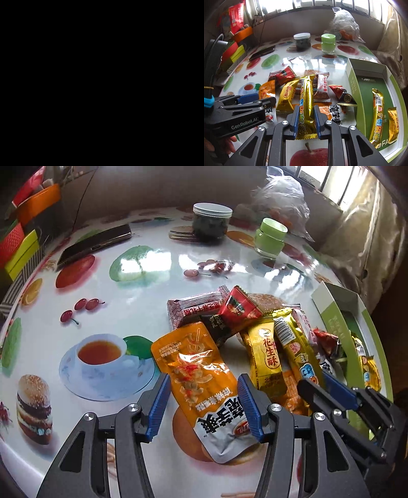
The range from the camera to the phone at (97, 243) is 204 mm.
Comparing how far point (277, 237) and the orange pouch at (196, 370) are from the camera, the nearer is the orange pouch at (196, 370).
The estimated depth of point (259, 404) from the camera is 78 mm.
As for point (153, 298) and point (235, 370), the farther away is point (153, 298).
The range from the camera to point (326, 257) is 434 mm.
